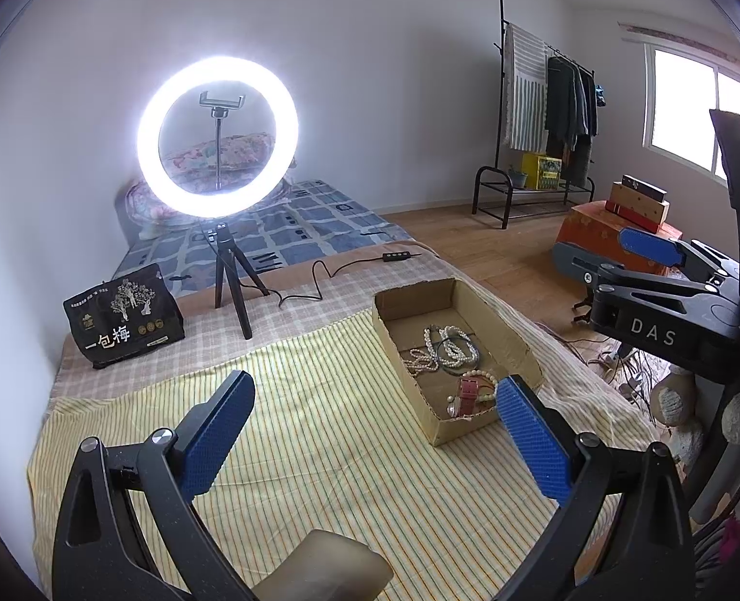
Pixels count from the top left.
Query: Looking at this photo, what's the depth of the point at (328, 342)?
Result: Maybe 48.6cm.
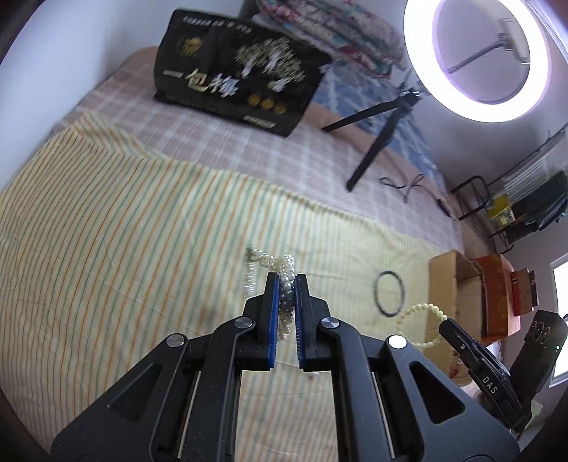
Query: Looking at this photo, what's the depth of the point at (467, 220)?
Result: Maybe 159.2cm.
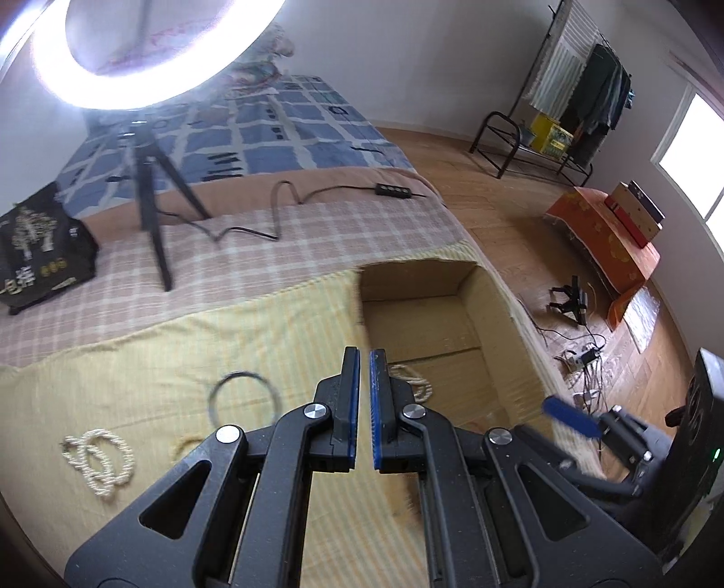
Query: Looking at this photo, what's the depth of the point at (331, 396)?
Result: Maybe 8.8cm.
